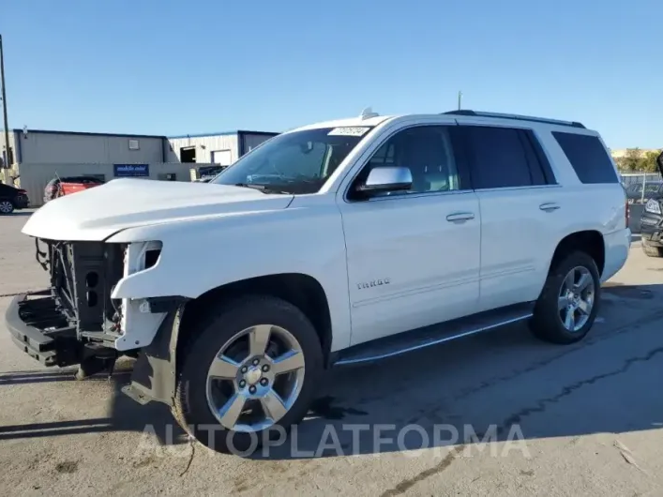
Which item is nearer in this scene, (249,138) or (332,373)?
(332,373)

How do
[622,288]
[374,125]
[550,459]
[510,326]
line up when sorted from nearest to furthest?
[550,459] → [374,125] → [510,326] → [622,288]

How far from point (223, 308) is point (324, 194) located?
0.98 m

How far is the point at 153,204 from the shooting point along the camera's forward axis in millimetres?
3315

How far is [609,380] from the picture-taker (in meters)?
4.60

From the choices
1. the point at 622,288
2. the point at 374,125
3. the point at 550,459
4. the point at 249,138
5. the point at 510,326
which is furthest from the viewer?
the point at 249,138

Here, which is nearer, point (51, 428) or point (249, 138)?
point (51, 428)

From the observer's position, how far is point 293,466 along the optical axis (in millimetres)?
3295

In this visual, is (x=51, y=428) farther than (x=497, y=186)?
No

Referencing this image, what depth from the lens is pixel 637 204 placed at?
2370cm

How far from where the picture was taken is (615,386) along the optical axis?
14.6 ft

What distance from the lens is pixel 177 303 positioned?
3070mm

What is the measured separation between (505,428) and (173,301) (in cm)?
225

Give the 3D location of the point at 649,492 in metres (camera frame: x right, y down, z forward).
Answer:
(1.66, 1.27, 3.05)

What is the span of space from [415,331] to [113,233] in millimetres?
2277

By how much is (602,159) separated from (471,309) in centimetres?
262

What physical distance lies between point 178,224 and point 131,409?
166 centimetres

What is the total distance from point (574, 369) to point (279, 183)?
9.49 feet

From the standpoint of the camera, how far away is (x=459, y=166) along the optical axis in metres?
4.58

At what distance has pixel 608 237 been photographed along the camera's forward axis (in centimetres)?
579

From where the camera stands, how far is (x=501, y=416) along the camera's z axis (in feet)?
12.9

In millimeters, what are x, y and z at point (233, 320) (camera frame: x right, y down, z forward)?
(-538, 396, 3240)

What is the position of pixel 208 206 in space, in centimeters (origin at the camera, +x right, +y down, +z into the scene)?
(-70, -24, 332)
